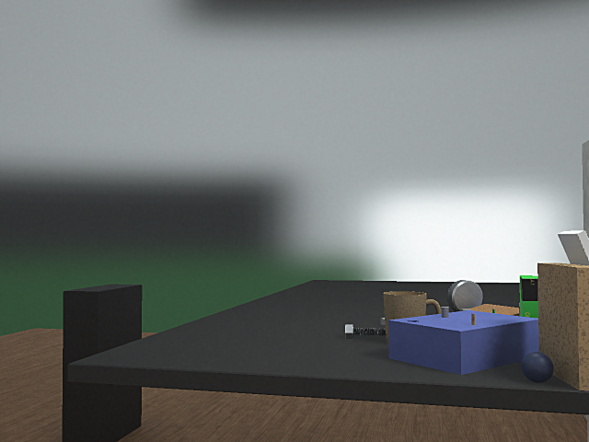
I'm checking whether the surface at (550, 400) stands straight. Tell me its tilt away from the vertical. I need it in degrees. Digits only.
0
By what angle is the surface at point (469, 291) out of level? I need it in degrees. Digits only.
90
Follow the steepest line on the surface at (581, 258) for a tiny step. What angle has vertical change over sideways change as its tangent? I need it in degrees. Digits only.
68
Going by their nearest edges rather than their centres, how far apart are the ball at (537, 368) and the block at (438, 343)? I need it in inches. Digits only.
2.7
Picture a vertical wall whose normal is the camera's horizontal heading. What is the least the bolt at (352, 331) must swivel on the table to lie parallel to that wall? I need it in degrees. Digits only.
4
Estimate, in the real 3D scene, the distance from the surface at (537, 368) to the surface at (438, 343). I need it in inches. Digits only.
5.6
